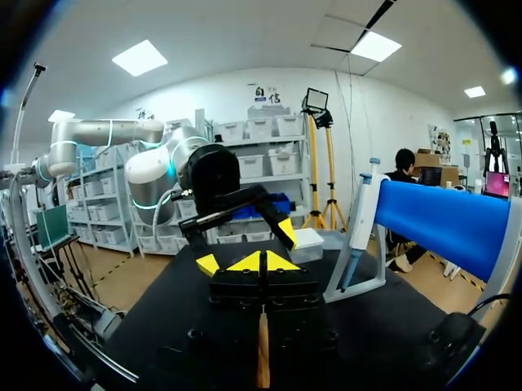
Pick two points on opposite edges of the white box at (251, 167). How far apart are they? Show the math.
Real span ≈ 22.6 cm
Opposite edges: (250, 155), (252, 176)
Span in pixels = √((252 - 250)² + (176 - 155)²) = 21 px
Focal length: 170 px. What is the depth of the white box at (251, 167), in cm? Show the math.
Depth = focal length × real span / span in pixels = 170 × 22.6 / 21 = 183.0 cm
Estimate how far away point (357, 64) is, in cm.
186.1
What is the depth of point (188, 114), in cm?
219.6
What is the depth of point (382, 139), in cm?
233.6
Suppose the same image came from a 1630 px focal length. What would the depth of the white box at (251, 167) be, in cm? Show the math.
Depth = focal length × real span / span in pixels = 1630 × 22.6 / 21 = 1754.2 cm
